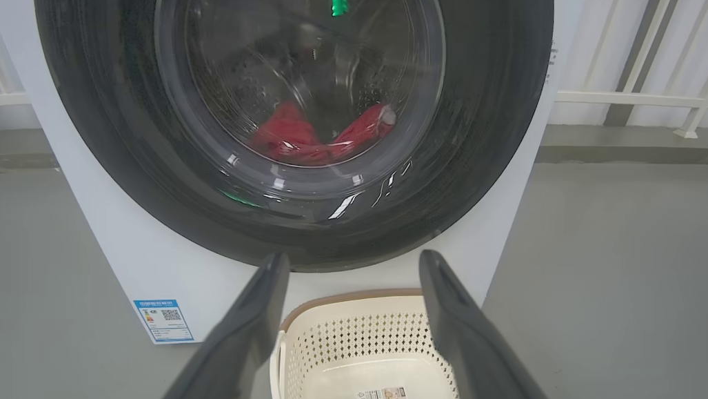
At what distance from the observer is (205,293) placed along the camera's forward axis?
1.657 ft

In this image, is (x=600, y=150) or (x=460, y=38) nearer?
(x=460, y=38)

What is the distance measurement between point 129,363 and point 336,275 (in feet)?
1.24

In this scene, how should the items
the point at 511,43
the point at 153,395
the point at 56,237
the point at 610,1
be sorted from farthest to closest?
1. the point at 610,1
2. the point at 56,237
3. the point at 153,395
4. the point at 511,43

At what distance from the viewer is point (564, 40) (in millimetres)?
369

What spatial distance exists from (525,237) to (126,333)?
971 millimetres

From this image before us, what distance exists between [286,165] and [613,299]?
807 mm

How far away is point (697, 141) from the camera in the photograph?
1355mm

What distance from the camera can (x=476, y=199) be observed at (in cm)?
42.6

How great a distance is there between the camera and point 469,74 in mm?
393

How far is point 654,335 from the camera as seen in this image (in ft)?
2.22

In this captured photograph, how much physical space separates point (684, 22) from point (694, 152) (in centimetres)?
52.3

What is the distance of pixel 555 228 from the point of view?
38.87 inches

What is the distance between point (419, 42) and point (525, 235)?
2.399 feet

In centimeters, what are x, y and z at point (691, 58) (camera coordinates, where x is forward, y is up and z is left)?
(122.3, 52.2, -123.9)

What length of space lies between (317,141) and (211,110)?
13.9 centimetres

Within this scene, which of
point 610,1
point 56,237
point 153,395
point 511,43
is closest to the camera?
point 511,43

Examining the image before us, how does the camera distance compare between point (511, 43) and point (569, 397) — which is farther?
point (569, 397)

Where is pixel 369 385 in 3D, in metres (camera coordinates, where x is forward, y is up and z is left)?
(0.535, -0.311, -0.027)

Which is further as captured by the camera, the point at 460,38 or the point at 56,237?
the point at 56,237

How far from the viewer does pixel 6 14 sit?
0.32 meters

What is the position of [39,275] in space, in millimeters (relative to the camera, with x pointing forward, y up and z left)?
(665, -156, 655)

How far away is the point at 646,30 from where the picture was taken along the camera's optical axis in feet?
3.86
